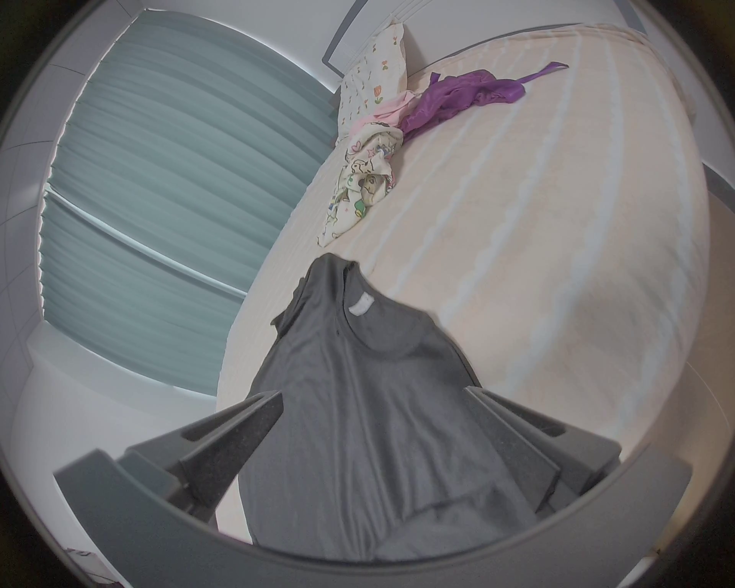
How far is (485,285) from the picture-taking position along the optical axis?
0.151m

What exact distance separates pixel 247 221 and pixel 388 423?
5.453 feet

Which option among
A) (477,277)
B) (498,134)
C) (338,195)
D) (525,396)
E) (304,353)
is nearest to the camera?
(525,396)

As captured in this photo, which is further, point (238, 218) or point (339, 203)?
point (238, 218)

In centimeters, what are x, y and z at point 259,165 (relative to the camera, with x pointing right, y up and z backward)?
(-78.8, 94.4, -119.4)

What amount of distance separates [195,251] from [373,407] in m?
1.789

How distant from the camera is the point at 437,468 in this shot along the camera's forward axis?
4.46 inches

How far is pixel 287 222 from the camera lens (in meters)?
1.116

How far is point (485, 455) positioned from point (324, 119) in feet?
6.251

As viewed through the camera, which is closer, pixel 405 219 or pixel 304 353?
pixel 405 219

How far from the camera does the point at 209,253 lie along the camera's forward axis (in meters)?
1.313

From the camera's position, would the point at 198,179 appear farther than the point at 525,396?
Yes

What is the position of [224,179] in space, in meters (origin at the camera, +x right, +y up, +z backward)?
(-1.037, 0.833, -1.124)

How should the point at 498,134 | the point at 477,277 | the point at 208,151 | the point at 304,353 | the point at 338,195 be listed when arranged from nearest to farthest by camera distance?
the point at 477,277 → the point at 498,134 → the point at 304,353 → the point at 338,195 → the point at 208,151

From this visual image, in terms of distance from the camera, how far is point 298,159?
1.297 m

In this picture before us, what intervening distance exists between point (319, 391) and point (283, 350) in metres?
0.180

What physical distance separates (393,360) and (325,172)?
1.068 metres

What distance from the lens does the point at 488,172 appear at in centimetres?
18.6

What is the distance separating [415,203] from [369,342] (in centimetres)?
20.1

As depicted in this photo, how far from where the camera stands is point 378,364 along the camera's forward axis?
0.202m

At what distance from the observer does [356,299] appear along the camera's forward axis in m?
0.269

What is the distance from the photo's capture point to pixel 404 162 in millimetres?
343

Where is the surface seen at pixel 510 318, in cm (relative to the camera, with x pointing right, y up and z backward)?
(10.7, -1.8, -12.7)
